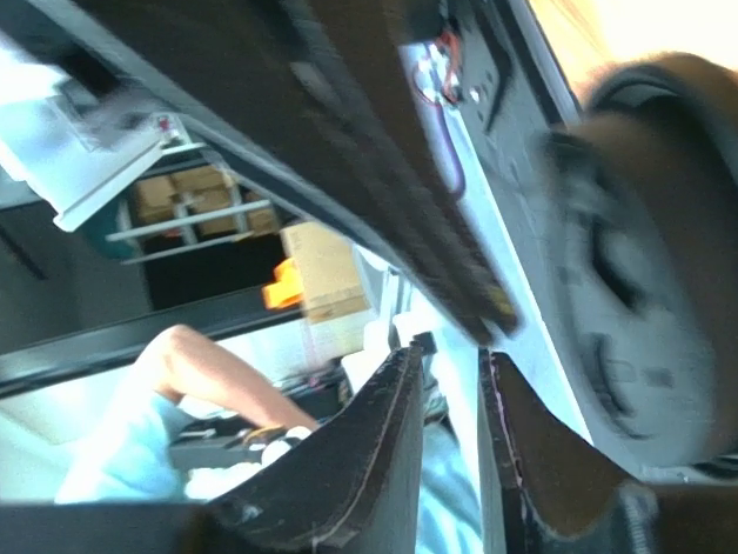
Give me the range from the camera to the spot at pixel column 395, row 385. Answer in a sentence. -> The camera is separated from the spot at pixel column 395, row 385 by 4.6 in.
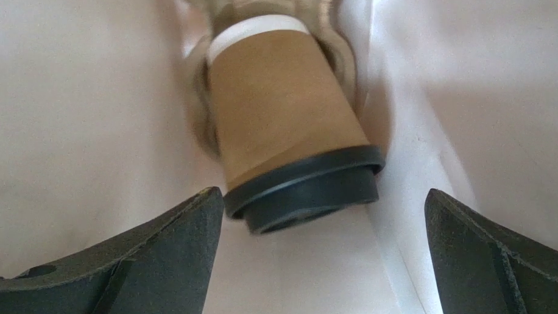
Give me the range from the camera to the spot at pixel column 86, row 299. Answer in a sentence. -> The camera is separated from the spot at pixel column 86, row 299 by 2.8 in.
